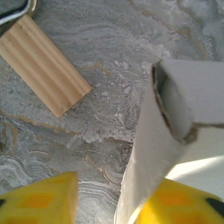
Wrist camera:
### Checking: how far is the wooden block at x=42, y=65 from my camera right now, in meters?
0.110

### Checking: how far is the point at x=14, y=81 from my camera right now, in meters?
0.124

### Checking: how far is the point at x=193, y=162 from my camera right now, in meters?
0.121

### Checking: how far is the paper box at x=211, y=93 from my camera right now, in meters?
0.108

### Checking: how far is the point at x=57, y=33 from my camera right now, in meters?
0.122

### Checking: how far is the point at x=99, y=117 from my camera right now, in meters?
0.131

